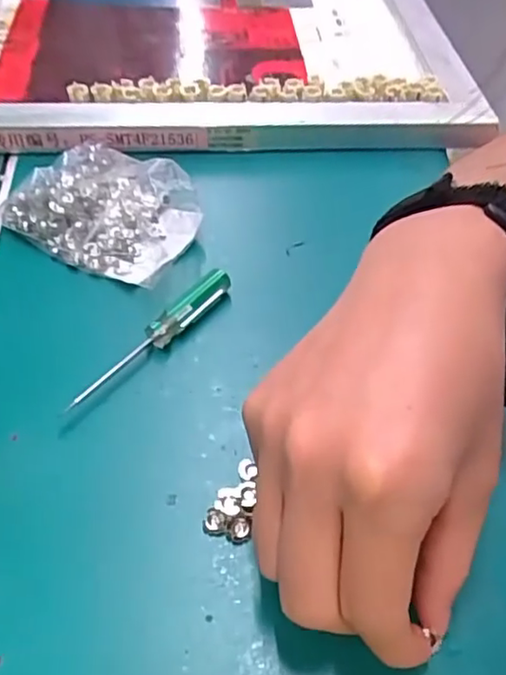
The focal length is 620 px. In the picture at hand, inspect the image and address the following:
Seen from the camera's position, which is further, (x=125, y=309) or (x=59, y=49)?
(x=59, y=49)

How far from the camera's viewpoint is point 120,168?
395 mm

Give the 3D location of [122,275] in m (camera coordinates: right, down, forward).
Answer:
(-0.073, -0.034, 0.356)

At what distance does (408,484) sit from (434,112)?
0.36 meters

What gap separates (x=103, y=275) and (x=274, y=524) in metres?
0.21

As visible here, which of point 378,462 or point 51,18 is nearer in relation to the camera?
point 378,462

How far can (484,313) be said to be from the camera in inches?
8.07

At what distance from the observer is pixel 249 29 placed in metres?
0.56

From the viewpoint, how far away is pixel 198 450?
282 millimetres

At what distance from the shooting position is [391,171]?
0.46 metres

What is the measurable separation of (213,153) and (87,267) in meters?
0.14

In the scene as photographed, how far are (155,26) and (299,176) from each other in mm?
216

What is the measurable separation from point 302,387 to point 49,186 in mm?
254

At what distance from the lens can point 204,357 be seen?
1.047 ft

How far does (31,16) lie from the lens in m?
0.55

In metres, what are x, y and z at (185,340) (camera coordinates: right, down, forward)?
(-0.035, 0.002, 0.326)

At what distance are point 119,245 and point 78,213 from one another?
3.3cm

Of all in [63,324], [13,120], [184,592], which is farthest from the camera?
[13,120]

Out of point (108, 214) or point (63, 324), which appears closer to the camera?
point (63, 324)

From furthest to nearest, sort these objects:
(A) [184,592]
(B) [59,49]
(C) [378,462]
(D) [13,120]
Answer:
(B) [59,49] → (D) [13,120] → (A) [184,592] → (C) [378,462]

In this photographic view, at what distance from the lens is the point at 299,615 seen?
0.19m

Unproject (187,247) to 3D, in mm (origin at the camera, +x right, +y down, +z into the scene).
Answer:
(-38, -52, 371)

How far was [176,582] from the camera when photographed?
23.9cm
